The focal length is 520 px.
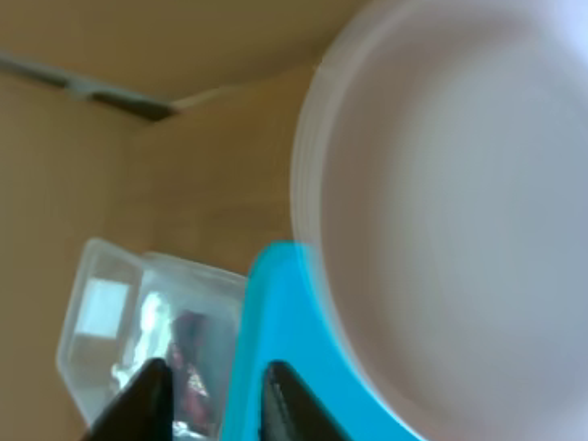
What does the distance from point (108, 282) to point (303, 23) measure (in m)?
0.461

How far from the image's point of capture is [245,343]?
50.6cm

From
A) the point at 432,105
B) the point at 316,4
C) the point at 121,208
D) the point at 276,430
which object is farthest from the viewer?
the point at 121,208

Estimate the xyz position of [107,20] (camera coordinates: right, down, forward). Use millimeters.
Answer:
(-209, -225, 551)

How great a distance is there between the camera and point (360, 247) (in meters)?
0.190

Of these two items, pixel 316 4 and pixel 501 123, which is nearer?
pixel 501 123

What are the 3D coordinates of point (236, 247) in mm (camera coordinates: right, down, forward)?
(-66, 30, 584)

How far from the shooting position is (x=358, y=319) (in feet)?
0.591

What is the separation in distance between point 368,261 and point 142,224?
2.301ft

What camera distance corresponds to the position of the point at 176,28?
1.815 feet

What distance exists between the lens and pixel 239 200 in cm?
60.1

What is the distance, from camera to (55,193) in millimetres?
1001

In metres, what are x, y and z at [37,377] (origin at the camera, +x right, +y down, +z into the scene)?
(-0.518, 0.320, 1.005)

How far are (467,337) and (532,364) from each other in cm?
2.8

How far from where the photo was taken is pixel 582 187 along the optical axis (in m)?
0.226

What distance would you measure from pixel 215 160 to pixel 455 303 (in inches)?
20.00

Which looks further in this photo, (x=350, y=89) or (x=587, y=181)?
(x=587, y=181)

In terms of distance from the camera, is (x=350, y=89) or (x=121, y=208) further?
(x=121, y=208)

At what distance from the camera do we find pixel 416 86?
0.204m

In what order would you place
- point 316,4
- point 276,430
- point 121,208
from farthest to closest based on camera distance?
point 121,208 → point 316,4 → point 276,430

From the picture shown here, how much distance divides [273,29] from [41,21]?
0.946ft

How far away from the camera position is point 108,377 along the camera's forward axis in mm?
742

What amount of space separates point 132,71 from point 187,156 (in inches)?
5.67
